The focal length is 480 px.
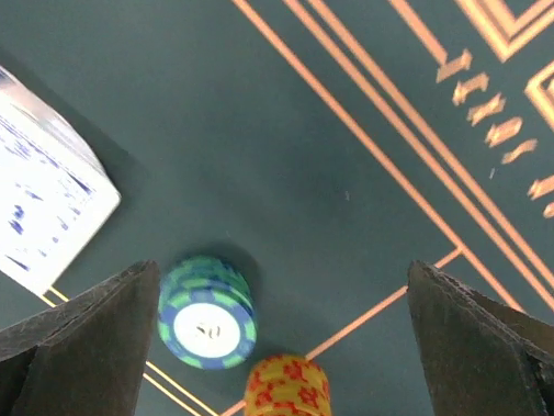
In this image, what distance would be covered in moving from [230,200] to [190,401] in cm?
11.5

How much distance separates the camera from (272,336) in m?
0.224

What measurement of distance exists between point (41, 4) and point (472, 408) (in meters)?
0.185

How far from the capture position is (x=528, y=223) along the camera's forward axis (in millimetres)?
192

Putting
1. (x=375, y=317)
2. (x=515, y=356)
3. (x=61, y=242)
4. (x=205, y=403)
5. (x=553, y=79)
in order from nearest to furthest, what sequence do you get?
(x=515, y=356) → (x=553, y=79) → (x=61, y=242) → (x=375, y=317) → (x=205, y=403)

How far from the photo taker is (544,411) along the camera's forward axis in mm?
71

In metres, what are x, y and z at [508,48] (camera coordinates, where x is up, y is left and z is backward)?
(0.056, -0.082, -0.166)

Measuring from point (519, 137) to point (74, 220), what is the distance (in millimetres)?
173

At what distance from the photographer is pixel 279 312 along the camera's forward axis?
0.713 feet

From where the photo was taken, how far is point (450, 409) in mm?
111

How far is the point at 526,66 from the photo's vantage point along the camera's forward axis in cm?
16.8

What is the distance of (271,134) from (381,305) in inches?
3.60

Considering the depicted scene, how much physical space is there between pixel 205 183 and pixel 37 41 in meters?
0.081

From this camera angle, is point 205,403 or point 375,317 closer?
point 375,317

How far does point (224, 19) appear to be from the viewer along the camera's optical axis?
16.9 centimetres

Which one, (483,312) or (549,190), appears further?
(549,190)

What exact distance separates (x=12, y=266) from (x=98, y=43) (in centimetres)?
9.6

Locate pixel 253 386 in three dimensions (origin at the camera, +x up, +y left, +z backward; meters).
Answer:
(-0.082, 0.011, -0.218)

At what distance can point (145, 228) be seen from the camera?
0.673ft

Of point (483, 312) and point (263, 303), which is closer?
point (483, 312)

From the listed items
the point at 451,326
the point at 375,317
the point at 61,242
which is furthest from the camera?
the point at 375,317

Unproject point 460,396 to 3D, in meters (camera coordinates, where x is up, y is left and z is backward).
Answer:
(-0.042, -0.041, -0.104)

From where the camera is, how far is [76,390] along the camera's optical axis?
0.090 m
